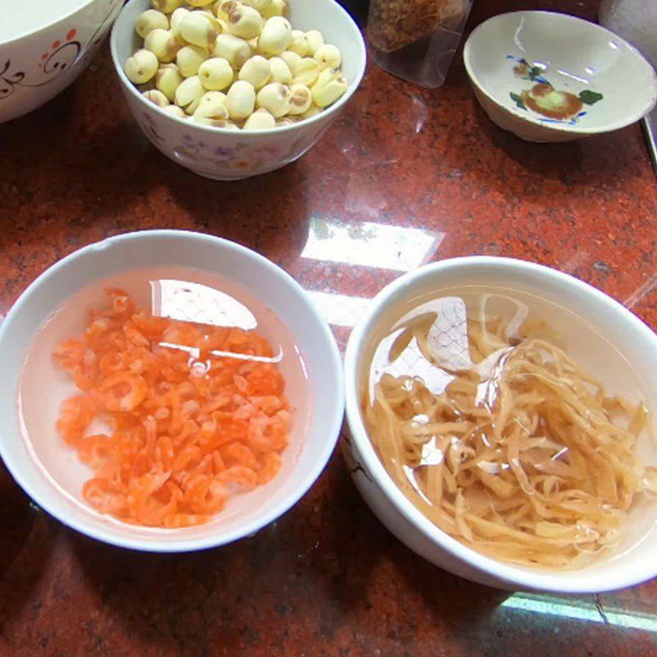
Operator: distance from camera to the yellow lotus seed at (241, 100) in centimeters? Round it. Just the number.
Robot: 42
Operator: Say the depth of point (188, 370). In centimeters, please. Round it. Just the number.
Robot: 38
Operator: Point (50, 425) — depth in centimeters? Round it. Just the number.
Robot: 37
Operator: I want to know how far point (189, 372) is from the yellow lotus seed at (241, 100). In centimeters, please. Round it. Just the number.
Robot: 11
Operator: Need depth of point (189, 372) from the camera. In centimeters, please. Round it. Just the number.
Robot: 38
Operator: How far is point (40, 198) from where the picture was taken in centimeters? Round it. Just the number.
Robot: 44
